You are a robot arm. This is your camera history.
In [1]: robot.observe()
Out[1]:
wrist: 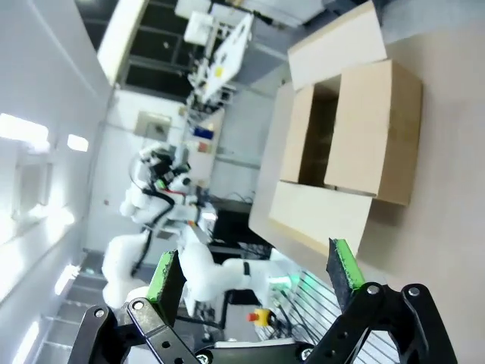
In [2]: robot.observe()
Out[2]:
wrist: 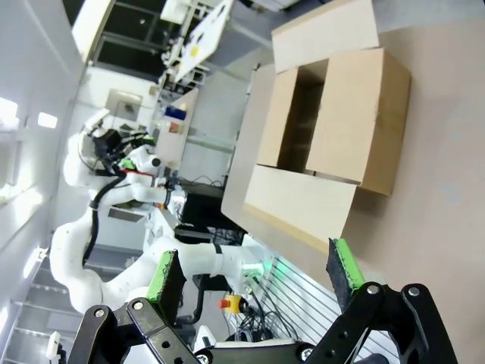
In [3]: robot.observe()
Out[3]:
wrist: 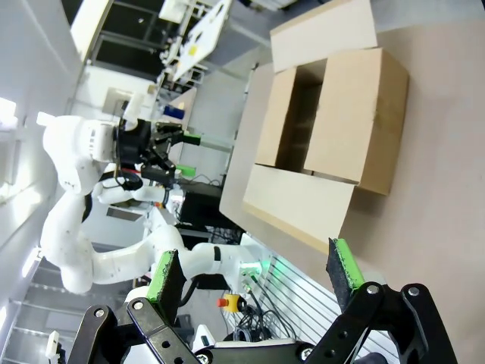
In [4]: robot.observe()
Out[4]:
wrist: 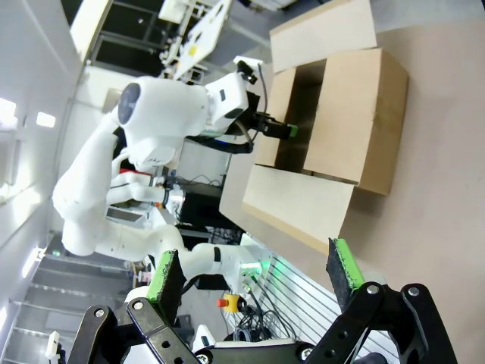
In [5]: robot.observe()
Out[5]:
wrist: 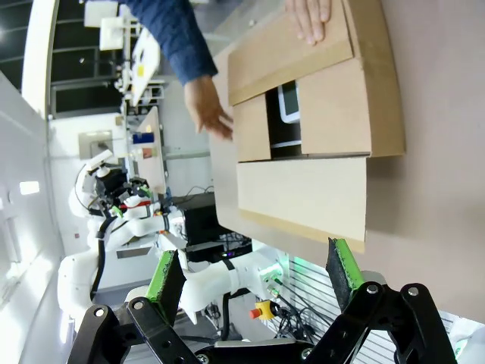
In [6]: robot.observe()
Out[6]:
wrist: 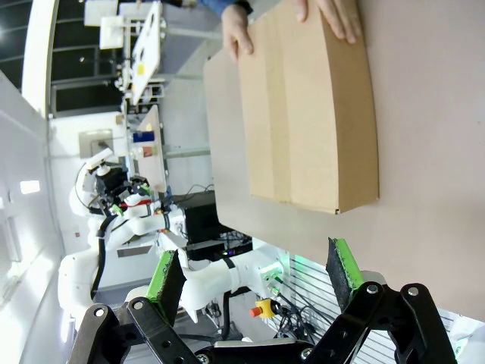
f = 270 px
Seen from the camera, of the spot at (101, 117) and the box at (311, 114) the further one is the spot at (101, 117).
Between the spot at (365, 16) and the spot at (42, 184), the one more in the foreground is the spot at (365, 16).
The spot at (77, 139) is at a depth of 5026 mm.
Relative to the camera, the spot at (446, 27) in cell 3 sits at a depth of 360 mm.
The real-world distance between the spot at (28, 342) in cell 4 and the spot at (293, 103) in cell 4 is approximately 4145 mm.
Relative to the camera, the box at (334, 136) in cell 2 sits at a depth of 464 mm.
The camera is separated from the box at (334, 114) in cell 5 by 350 mm.
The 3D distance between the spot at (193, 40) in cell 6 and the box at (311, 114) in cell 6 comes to 3190 mm.
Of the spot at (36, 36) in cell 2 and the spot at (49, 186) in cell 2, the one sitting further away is the spot at (49, 186) in cell 2.
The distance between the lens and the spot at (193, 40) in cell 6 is 3001 mm.
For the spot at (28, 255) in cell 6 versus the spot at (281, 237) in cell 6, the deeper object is the spot at (28, 255) in cell 6.
